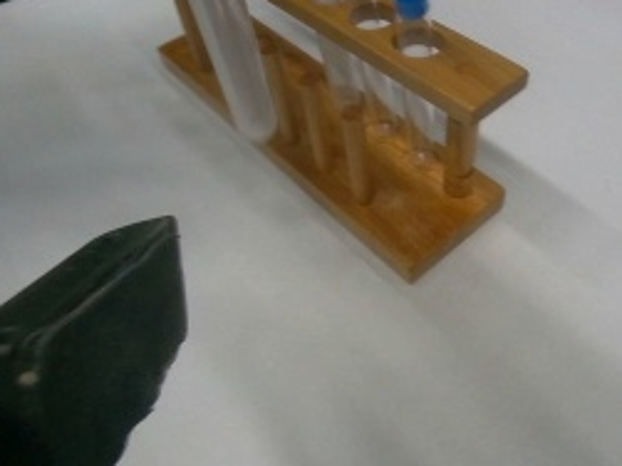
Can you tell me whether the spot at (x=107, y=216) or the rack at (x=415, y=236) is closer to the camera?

That would be the rack at (x=415, y=236).

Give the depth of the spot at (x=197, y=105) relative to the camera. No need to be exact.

Estimated at 14 in.

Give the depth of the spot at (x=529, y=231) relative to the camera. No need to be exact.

Depth: 10 in.

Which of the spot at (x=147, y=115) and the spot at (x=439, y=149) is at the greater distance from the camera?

The spot at (x=147, y=115) is deeper.

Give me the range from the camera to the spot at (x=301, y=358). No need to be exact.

9 in.

